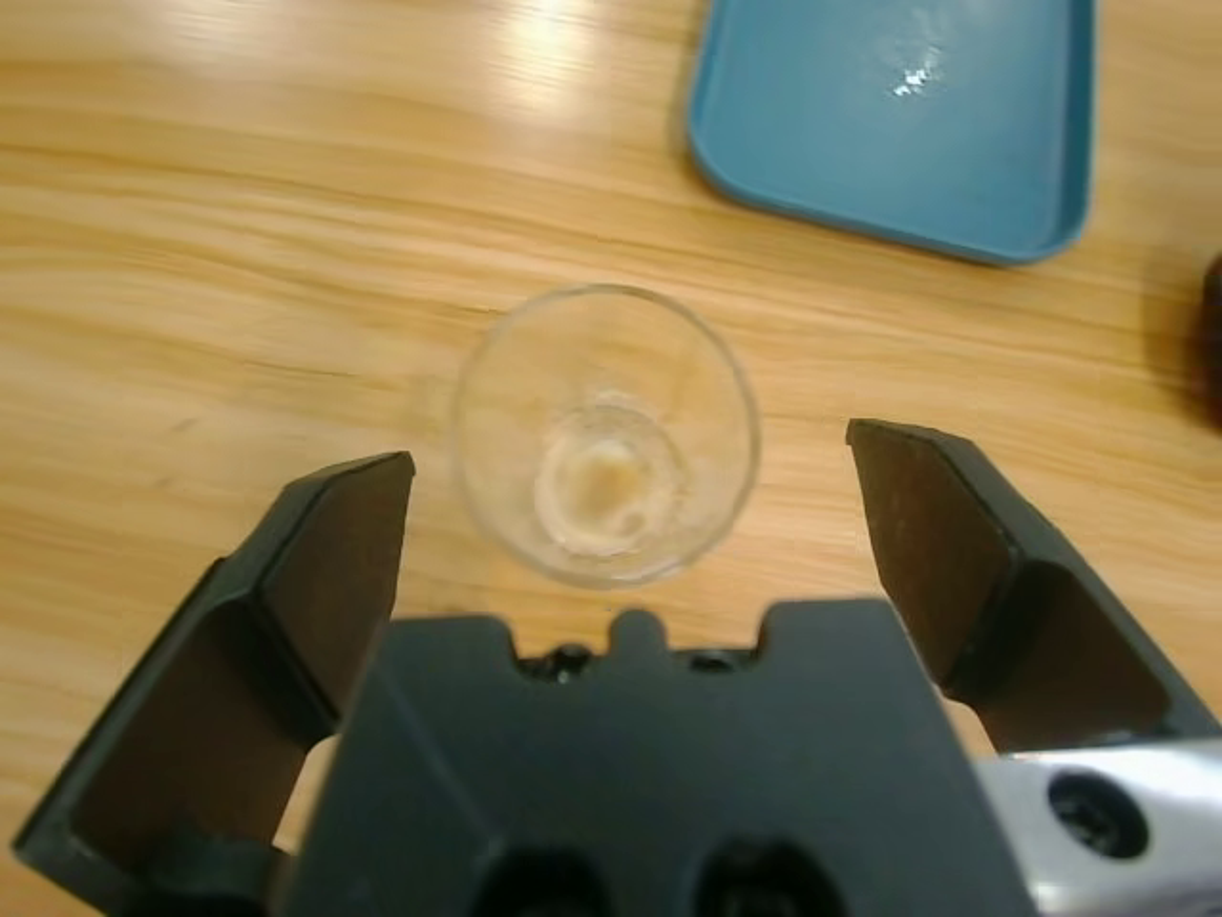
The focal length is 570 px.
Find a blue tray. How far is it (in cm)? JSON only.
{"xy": [919, 123], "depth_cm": 24.1}
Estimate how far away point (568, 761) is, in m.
0.045
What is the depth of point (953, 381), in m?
0.226
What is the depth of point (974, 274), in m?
0.234
